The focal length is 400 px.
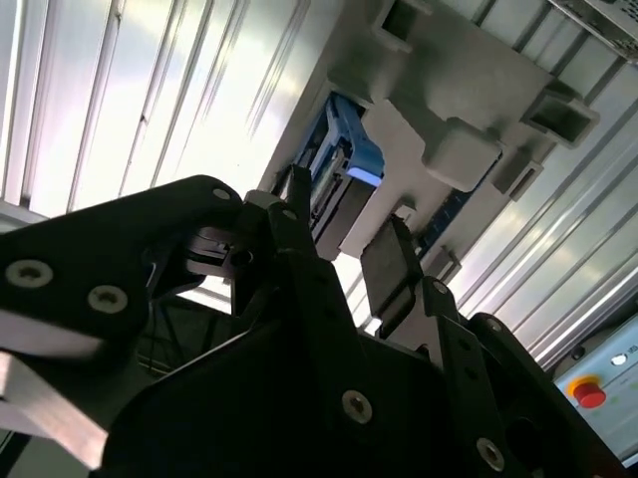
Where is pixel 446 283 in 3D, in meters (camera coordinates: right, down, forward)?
(0.124, 0.045, 0.381)

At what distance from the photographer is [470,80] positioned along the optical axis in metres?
0.308

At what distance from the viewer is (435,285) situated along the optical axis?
0.122 meters

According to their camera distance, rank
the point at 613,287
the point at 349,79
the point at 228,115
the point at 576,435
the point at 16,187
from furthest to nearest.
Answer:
1. the point at 613,287
2. the point at 16,187
3. the point at 228,115
4. the point at 349,79
5. the point at 576,435

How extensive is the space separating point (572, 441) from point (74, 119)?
38.1 cm

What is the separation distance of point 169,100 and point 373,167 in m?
0.217

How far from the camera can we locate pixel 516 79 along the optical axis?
1.011ft

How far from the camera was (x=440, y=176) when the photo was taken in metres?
0.200

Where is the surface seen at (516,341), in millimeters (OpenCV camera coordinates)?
(57, 30, 112)

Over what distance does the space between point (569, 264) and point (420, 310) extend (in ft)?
1.254

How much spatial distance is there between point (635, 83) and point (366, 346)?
0.373 meters

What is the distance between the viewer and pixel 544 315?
447 millimetres

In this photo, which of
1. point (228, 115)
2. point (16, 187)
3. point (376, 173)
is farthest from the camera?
point (16, 187)

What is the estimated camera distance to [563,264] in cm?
41.1

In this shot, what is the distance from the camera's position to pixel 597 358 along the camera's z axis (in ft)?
1.413

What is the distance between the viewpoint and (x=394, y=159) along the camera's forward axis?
0.339m

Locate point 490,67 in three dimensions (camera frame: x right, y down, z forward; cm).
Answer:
(13.4, -13.2, 30.3)

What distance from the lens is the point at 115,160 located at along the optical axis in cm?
34.5

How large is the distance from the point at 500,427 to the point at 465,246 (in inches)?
13.18

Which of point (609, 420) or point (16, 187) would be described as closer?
point (16, 187)

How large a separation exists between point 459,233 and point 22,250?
365 millimetres

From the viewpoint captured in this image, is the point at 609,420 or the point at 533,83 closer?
the point at 533,83

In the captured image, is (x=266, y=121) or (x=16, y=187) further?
(x=16, y=187)
